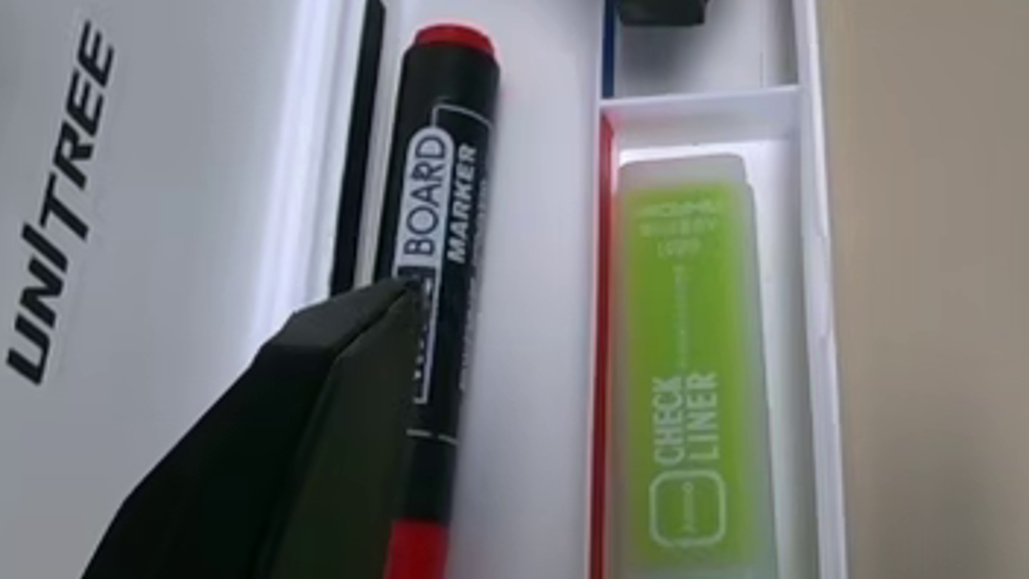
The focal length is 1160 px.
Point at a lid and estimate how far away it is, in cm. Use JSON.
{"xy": [62, 212], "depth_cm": 15.9}
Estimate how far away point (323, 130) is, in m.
0.213
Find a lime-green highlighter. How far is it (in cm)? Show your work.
Location: (691, 483)
Opposite edges: (615, 477), (767, 468)
Size in the image = sqrt((767 - 615)**2 + (477 - 468)**2) = 152 px
Actual size ~ 2.4 cm
Depth = focal length * actual size / size in the image = 1160 * 2.4 / 152 = 18.3 cm
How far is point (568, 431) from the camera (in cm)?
19.8
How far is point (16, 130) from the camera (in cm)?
15.3
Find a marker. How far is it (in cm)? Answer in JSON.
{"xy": [431, 229], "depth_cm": 19.7}
